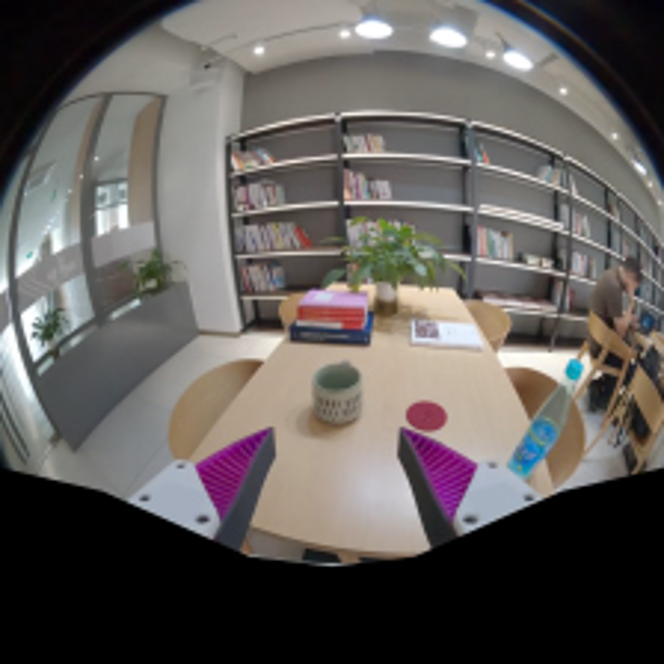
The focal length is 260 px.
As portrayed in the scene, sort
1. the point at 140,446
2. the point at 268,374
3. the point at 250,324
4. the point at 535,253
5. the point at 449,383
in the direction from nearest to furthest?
the point at 449,383 < the point at 268,374 < the point at 140,446 < the point at 535,253 < the point at 250,324

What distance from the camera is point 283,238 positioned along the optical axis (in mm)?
2256

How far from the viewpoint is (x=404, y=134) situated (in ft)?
5.70

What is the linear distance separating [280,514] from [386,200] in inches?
86.22

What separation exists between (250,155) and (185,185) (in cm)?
74.2

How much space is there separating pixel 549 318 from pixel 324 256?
2.56 metres

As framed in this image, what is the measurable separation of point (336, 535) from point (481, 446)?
0.31 m

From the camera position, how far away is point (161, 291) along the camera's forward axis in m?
2.09

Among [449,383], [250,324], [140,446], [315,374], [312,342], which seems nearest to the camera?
[315,374]

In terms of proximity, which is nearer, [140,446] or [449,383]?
[449,383]

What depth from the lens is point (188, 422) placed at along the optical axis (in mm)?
570

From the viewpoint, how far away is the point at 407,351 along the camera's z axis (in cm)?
74.0

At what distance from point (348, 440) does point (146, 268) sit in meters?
2.59

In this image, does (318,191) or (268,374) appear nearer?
(268,374)

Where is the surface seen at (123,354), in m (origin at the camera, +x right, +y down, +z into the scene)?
(-1.761, 0.193, 1.618)

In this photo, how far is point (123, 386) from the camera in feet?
5.25

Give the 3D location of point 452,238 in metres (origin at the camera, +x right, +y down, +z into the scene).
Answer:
(1.072, -0.834, 2.056)

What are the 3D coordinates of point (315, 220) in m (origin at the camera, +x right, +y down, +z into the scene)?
(-0.164, -1.042, 2.294)

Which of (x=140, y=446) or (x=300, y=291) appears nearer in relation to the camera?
(x=140, y=446)

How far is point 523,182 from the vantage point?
5.206ft

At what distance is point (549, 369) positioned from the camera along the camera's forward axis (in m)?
1.71

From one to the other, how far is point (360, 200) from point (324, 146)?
699 mm

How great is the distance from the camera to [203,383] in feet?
2.19
